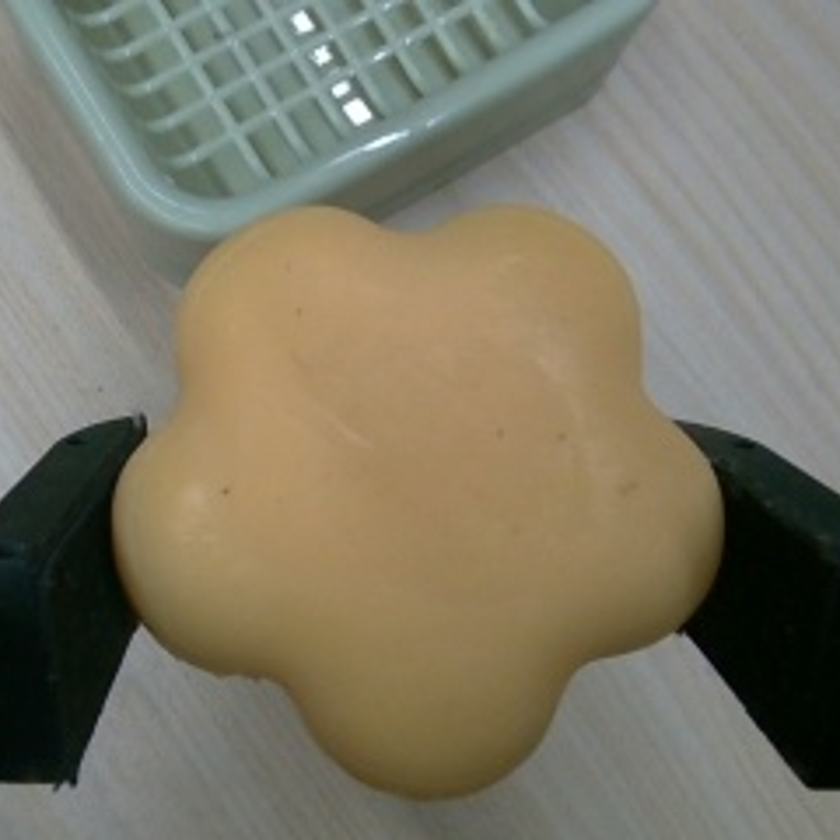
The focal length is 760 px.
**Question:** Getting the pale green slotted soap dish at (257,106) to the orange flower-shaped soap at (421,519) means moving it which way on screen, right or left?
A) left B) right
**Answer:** B

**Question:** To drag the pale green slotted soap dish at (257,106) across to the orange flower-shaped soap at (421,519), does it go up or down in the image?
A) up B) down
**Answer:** B

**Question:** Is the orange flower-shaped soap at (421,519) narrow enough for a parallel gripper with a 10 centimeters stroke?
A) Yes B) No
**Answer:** A

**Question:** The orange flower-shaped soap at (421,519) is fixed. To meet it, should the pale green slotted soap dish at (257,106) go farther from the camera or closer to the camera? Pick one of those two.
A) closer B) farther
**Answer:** A

